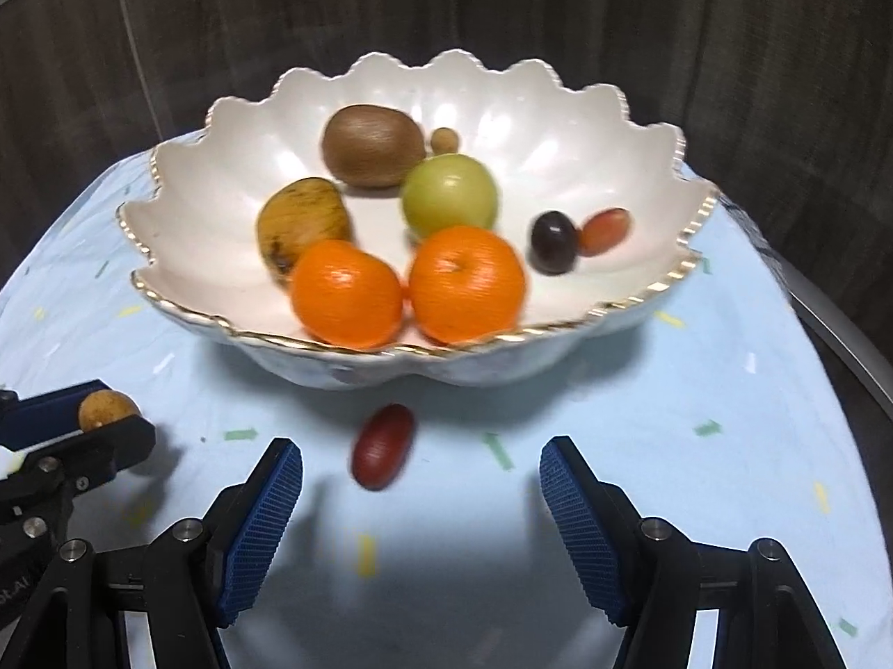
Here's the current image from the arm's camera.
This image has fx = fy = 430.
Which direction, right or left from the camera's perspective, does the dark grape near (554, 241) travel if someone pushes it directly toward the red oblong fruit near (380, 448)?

Left.

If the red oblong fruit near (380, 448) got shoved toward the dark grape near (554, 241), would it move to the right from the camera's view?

Yes.

